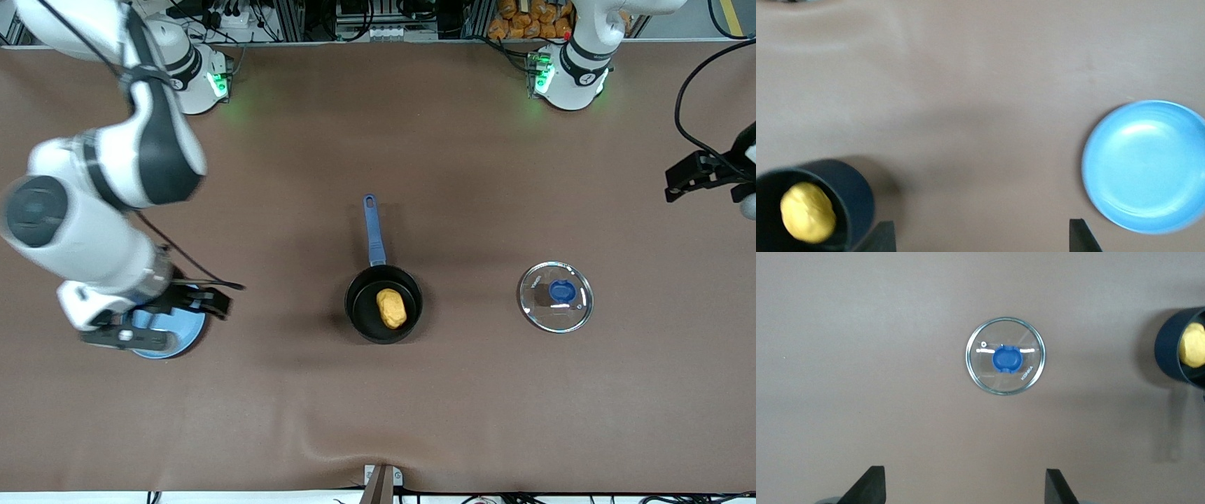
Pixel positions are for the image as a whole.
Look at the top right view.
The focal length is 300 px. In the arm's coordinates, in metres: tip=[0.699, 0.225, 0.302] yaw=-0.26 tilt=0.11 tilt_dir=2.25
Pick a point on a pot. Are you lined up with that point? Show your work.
Pot: pixel (855, 199)
Spot straight below the gripper: (1010, 144)
Gap right in the image ≈ -0.223 m
Gap up in the image ≈ -0.071 m
Image right, in the arm's axes = (cos(yaw), sin(yaw)) = (cos(-0.26), sin(-0.26)) = (0.966, -0.257)
Image up, in the arm's axes = (-sin(yaw), cos(yaw)) = (0.257, 0.966)
Move = gap right × image right + gap up × image up = -0.223 × (0.966, -0.257) + (-0.071) × (0.257, 0.966) = (-0.234, -0.011) m
Goal = tip + move = (0.699, 0.225) + (-0.234, -0.011) = (0.465, 0.214) m
Distance to move = √((-0.234)² + (-0.011)²) = 0.234 m
Lined up (within 0.02 m)? 0.234 ≥ 0.02, so no
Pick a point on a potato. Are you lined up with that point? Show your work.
Potato: pixel (808, 213)
Spot straight below the gripper: (1010, 144)
Gap right in the image ≈ -0.301 m
Gap up in the image ≈ -0.095 m
Image right, in the arm's axes = (cos(yaw), sin(yaw)) = (cos(-0.26), sin(-0.26)) = (0.966, -0.257)
Image up, in the arm's axes = (-sin(yaw), cos(yaw)) = (0.257, 0.966)
Move = gap right × image right + gap up × image up = -0.301 × (0.966, -0.257) + (-0.095) × (0.257, 0.966) = (-0.315, -0.014) m
Goal = tip + move = (0.699, 0.225) + (-0.315, -0.014) = (0.384, 0.211) m
Distance to move = √((-0.315)² + (-0.014)²) = 0.315 m
Lined up (within 0.02 m)? 0.315 ≥ 0.02, so no
